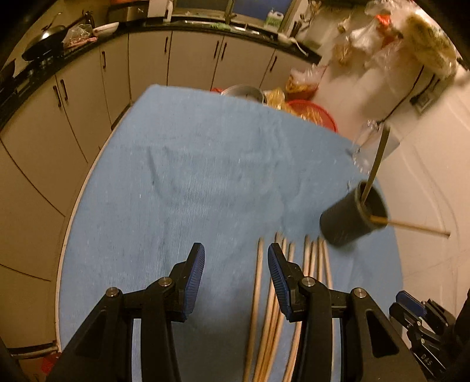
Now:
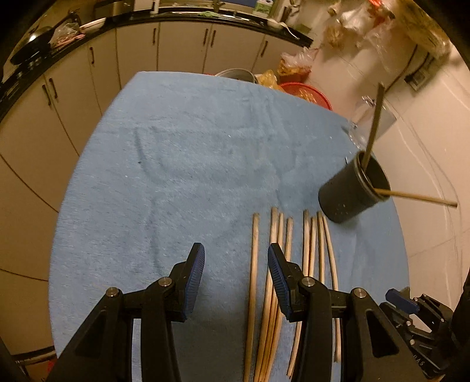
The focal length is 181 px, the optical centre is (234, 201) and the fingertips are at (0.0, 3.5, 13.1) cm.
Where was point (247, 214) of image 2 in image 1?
[253, 239]
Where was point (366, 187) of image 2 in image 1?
[364, 217]
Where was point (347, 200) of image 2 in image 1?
[346, 226]
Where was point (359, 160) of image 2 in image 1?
[360, 192]
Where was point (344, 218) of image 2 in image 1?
[342, 242]
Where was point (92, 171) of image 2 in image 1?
[106, 187]
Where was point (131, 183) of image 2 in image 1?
[145, 203]
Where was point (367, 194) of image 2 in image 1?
[365, 223]
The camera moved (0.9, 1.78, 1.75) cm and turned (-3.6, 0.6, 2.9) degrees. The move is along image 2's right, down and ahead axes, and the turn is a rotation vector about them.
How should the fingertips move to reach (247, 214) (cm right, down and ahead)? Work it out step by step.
In image 1: (253, 239)
Lens distortion: small
With the camera's turn undone = (253, 239) rotated by (3.6, -0.6, -2.9) degrees = (252, 226)
Shift in y = 226 - 214 = 12 px
Pixels from centre = 226 - 201 = 25 px
Depth = (focal length * move down - pixels from centre * move ahead) / shift = (181 * 1.78 - 25 * 1.75) / 12 = (322.18 - 43.75) / 12 = 278.43 / 12 = 23.2 cm
Right of the camera = (x - centre x) * depth / focal length = (247 - 234) * 23.2 / 181 = 1.7 cm
Down from the camera = (y - centre y) * depth / focal length = (214 - 201) * 23.2 / 181 = 1.7 cm
Offset = (right, down, depth) - fingertips = (1.7, 1.7, 23.2) - (0.0, 3.5, 13.1) = (1.7, -1.8, 10.1) cm
Between the fingers? no
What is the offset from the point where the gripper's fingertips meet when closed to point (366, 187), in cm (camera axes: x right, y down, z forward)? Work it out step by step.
In image 1: (364, 217)
Lens distortion: too large to triangulate
Depth: about 18.3 cm
Right of the camera: about 16.6 cm
Down from the camera: about -1.8 cm
Offset = (right, down, depth) - fingertips = (16.6, -1.8, 18.3) - (0.0, 3.5, 13.1) = (16.6, -5.3, 5.2) cm
Between the fingers? no
